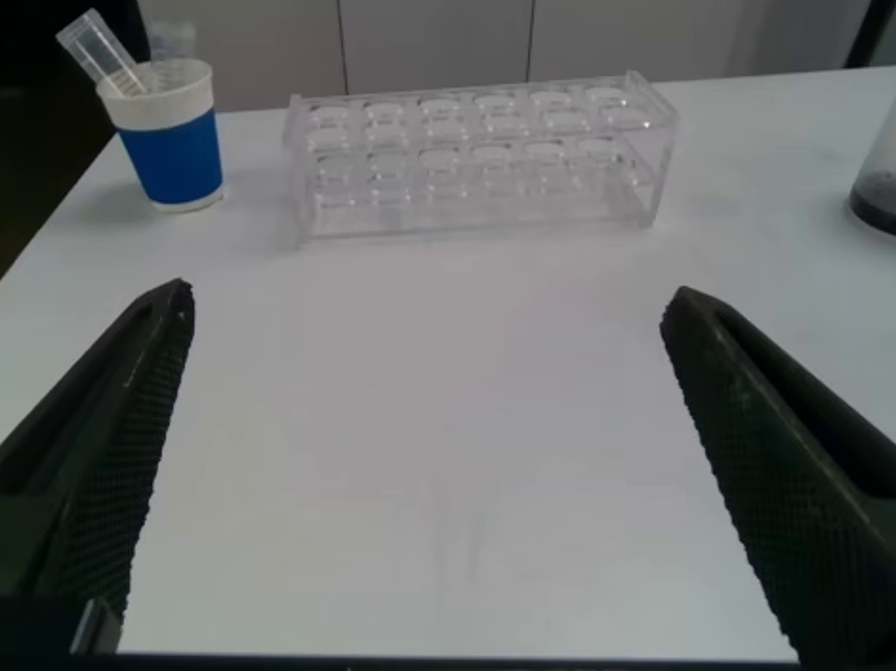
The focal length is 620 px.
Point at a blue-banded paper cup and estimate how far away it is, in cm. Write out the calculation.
Pixel: (162, 121)
Opposite edges: (157, 92), (188, 210)
Span in pixels = √((188 − 157)² + (210 − 92)²) = 122 px
Real span ≈ 8.8 cm
Distance from the camera = focal length × real span / span in pixels = 620 × 8.8 / 122 = 44.7 cm
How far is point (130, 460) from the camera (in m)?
0.088
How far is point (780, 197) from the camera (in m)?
0.421
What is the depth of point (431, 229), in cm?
41.7
